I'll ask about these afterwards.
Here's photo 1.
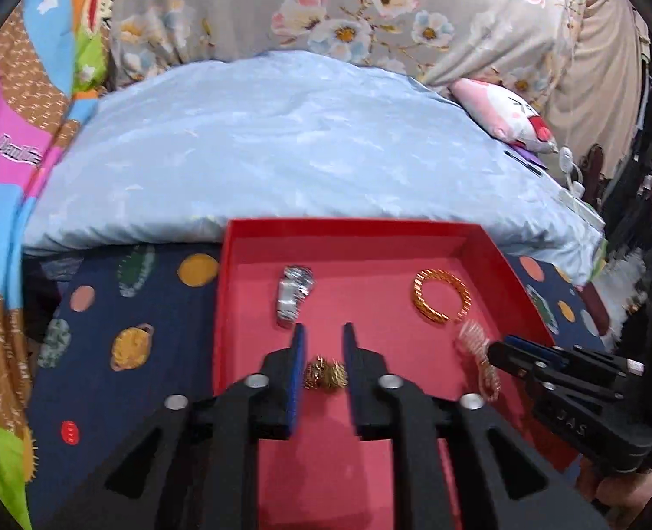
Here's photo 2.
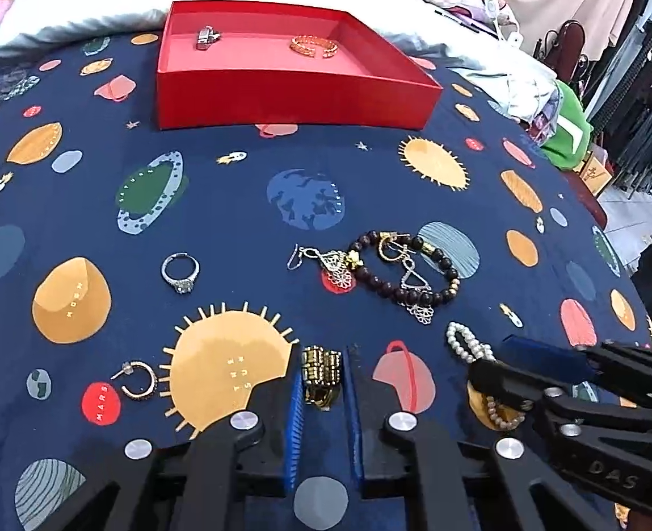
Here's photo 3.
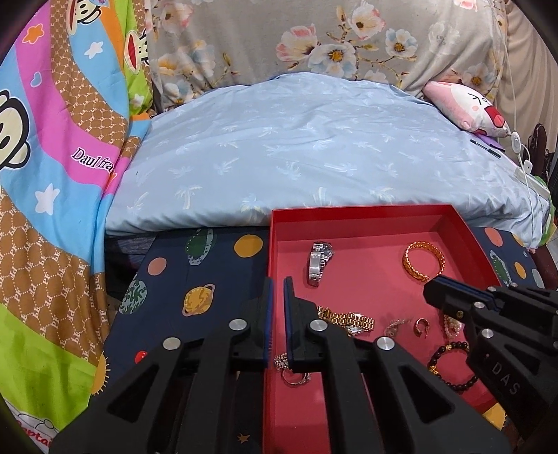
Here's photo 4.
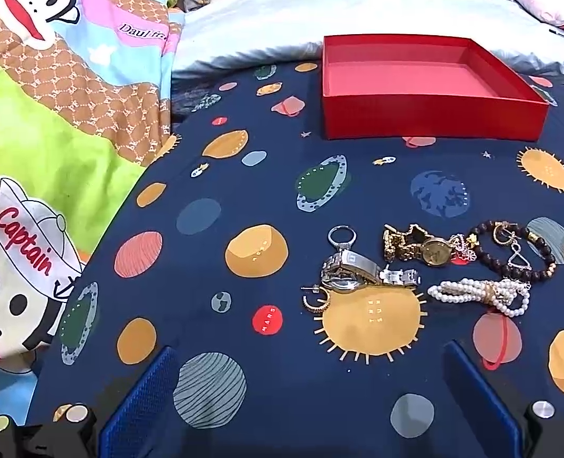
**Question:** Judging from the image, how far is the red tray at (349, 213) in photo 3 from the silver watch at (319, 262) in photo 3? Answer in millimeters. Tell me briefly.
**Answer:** Best guess: 64 millimetres.

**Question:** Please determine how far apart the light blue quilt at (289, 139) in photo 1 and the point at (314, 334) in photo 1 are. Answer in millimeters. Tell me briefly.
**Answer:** Close to 251 millimetres.

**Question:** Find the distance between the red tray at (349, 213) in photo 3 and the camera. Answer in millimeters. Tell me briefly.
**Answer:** That's 231 millimetres.

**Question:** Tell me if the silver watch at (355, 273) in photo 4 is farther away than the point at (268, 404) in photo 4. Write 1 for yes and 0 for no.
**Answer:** 1

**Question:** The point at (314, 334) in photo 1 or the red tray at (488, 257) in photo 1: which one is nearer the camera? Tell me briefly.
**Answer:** The point at (314, 334) in photo 1, by the look of it.

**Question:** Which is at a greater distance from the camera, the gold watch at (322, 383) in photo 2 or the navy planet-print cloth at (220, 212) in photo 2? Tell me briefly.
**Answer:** That's the navy planet-print cloth.

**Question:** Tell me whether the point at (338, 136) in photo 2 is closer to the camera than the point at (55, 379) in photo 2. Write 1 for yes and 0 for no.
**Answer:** 0

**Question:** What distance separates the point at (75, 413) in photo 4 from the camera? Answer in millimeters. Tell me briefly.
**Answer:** The depth is 63 millimetres.

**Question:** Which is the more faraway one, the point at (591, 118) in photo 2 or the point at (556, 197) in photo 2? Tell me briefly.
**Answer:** The point at (591, 118) in photo 2 is further away.

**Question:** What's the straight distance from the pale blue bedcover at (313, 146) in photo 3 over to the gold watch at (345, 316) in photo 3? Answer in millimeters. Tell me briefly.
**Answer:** Estimated: 289 millimetres.

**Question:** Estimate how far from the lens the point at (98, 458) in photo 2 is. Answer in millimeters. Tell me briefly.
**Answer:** That's 107 millimetres.

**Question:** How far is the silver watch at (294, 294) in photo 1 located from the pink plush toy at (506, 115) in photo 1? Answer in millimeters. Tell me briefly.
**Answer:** Just about 909 millimetres.

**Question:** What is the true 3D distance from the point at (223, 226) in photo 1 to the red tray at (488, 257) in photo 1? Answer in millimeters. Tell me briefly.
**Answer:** The distance is about 250 millimetres.

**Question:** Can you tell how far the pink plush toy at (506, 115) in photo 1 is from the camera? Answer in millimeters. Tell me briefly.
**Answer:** It's roughly 626 millimetres from the lens.

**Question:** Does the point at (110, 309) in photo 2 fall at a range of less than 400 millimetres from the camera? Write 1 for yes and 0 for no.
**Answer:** 1

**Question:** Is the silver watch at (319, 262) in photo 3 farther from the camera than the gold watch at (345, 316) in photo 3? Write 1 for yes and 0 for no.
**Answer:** 1

